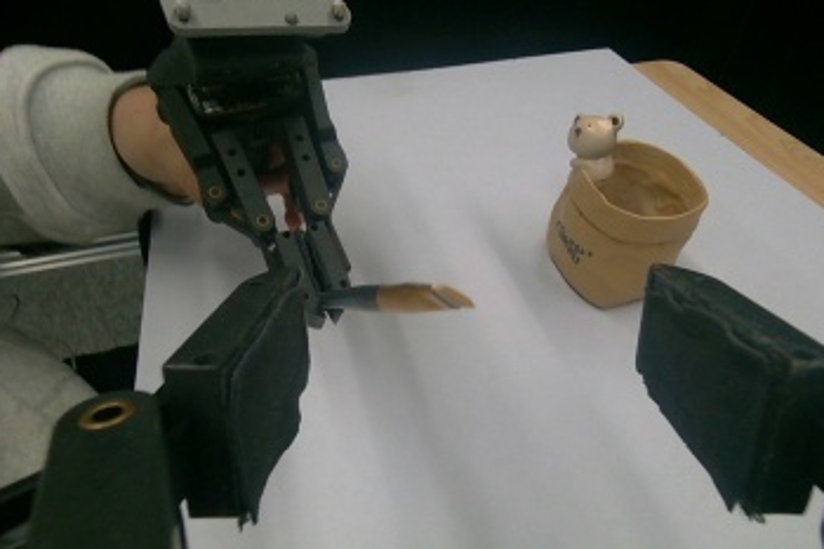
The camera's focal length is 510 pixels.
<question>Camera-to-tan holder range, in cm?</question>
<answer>27.5 cm</answer>
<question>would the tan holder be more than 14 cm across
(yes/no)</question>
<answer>no</answer>
